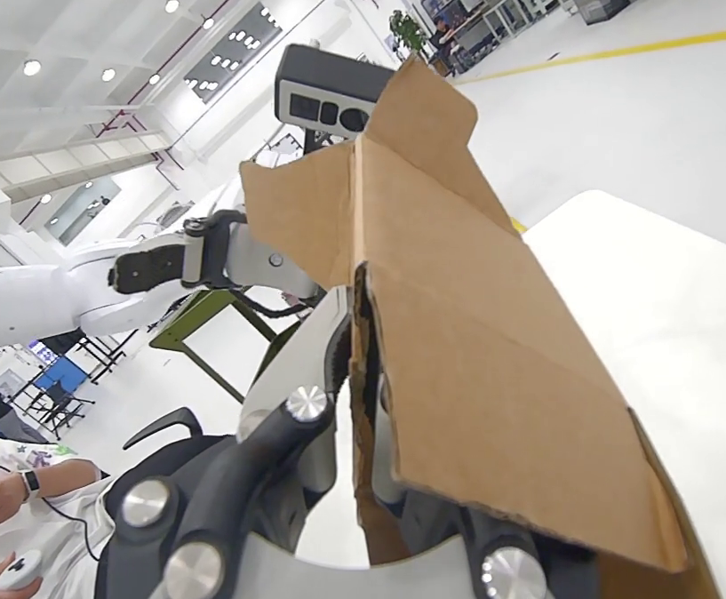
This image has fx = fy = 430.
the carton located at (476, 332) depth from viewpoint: 8.8 centimeters
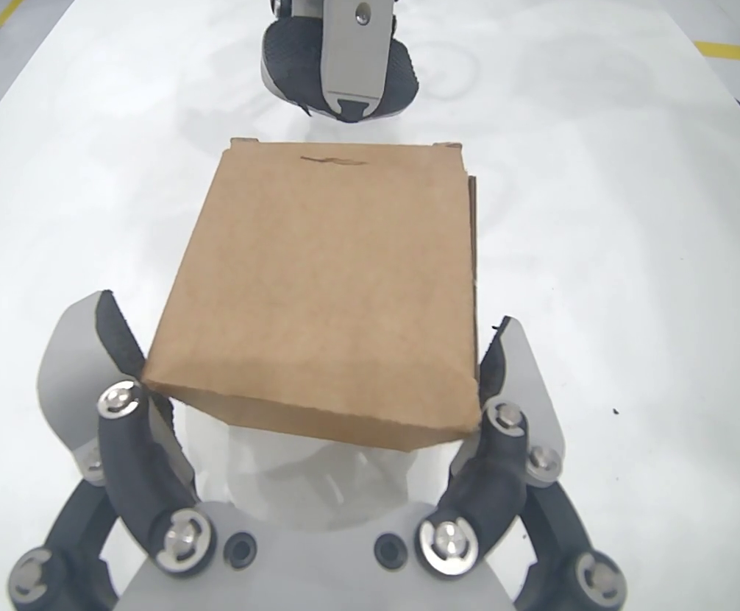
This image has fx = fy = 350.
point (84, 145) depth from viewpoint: 21.3 centimeters
